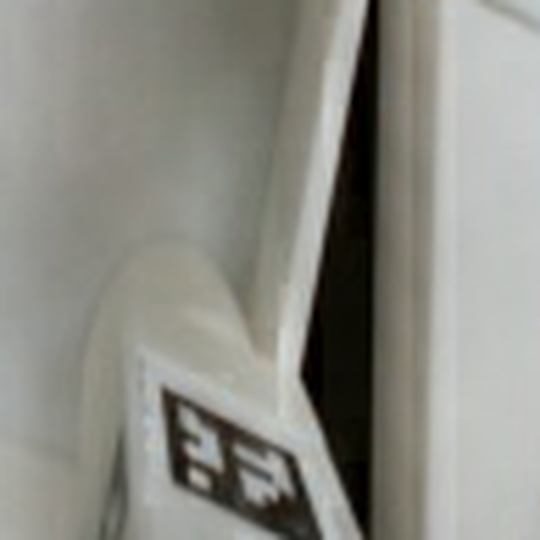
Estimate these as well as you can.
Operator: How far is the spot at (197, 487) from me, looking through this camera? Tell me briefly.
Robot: The spot at (197, 487) lies at roughly 101 mm from the camera.
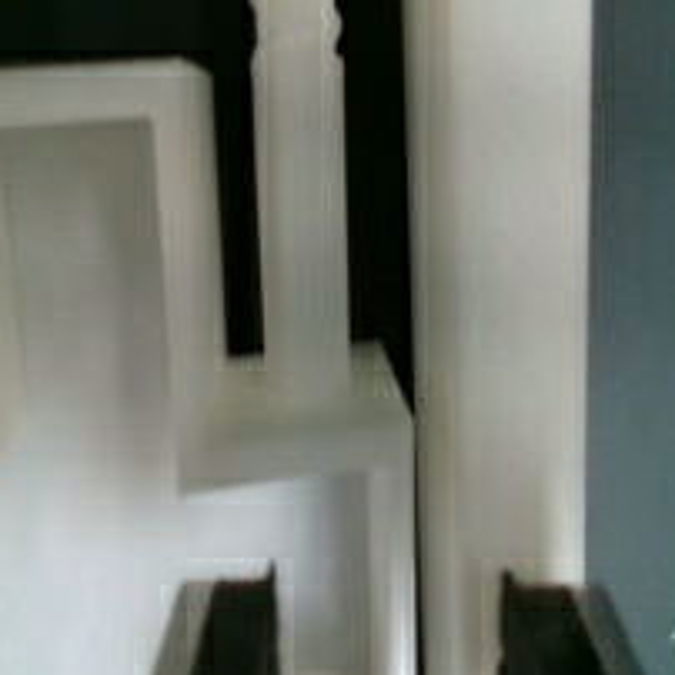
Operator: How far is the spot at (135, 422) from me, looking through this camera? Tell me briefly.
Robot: The spot at (135, 422) lies at roughly 104 mm from the camera.
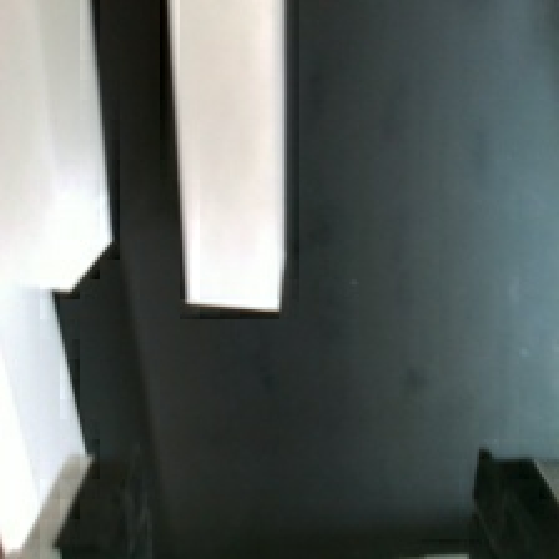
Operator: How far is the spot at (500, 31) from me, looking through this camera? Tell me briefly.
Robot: The spot at (500, 31) lies at roughly 140 mm from the camera.
